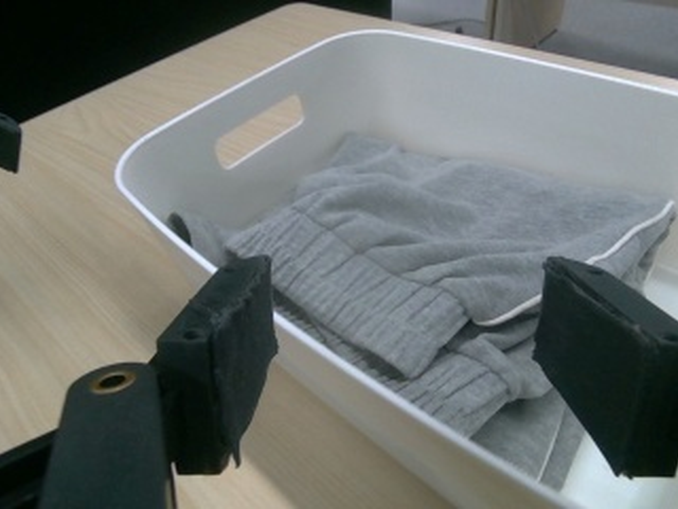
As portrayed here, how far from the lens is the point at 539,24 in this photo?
1.871 metres

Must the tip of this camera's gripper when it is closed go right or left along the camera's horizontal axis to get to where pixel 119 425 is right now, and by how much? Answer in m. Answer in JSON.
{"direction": "left", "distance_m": 0.042}

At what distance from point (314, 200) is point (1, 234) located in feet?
0.857

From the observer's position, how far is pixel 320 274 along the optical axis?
23.7 cm

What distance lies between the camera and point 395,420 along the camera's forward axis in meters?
0.139

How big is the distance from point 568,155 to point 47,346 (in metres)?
0.324

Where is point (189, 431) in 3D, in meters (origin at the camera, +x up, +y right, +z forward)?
(-0.027, -0.023, 0.071)

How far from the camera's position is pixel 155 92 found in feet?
1.634

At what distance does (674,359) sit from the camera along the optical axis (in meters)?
0.063

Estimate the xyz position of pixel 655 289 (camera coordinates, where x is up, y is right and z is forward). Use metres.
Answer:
(-0.019, 0.176, 0.244)

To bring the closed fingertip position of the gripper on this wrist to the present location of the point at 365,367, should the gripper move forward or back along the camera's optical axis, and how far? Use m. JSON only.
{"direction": "forward", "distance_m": 0.091}

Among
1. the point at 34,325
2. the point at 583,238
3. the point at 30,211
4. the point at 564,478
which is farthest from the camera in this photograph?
the point at 30,211

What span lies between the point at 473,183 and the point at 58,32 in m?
0.689

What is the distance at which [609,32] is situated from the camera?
1.979 m

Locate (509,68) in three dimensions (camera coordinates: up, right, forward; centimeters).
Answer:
(10.7, 9.8, 25.9)

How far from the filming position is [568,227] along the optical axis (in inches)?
9.11

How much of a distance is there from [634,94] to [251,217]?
22.9cm

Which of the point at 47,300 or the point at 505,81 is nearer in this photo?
the point at 505,81

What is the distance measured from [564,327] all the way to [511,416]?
12.1 cm

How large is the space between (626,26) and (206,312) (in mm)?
2554

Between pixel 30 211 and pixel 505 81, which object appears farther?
pixel 30 211

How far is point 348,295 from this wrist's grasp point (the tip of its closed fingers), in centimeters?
11.8

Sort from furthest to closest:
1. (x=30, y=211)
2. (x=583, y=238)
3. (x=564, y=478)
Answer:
1. (x=30, y=211)
2. (x=583, y=238)
3. (x=564, y=478)

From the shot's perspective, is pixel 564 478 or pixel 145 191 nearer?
pixel 564 478

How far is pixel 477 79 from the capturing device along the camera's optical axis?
10.85 inches

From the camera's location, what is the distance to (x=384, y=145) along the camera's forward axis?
33.1 cm

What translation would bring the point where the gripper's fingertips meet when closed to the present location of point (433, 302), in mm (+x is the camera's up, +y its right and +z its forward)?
(-13, 27, 90)
